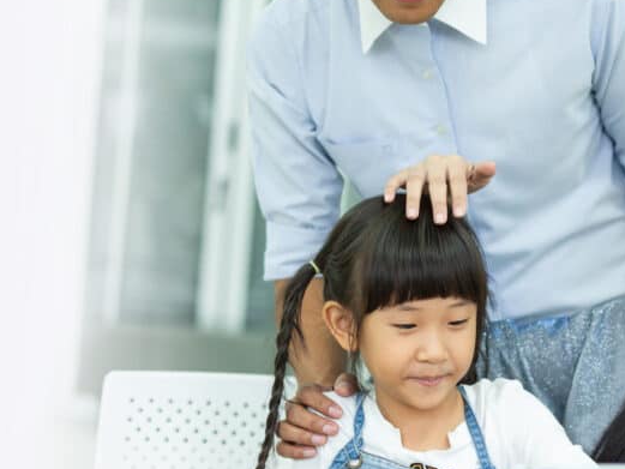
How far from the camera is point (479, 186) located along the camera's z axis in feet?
5.51

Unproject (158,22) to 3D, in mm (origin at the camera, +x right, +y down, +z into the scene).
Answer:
(-586, -810, 4939)

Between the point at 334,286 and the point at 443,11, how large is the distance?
41 cm

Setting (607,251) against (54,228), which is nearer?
(607,251)

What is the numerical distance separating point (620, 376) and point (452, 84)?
0.47 metres

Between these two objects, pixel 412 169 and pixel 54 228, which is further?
pixel 54 228

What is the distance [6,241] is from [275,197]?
1.15m

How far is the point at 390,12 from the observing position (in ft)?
5.53

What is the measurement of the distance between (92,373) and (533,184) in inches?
134

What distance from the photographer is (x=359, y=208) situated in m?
1.76

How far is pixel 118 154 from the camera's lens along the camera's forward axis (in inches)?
195

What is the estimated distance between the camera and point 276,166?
1.99 meters

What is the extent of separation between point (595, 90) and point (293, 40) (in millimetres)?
450

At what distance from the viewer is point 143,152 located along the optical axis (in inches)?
195

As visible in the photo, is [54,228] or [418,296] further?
[54,228]

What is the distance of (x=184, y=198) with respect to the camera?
16.3 feet

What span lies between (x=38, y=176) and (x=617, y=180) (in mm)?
2797

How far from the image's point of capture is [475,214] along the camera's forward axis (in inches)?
73.3

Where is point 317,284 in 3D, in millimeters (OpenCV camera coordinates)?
(7, 72, 1845)

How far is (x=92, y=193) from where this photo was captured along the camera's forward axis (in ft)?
16.2

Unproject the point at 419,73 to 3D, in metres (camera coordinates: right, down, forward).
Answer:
(0.15, -0.23, 1.84)
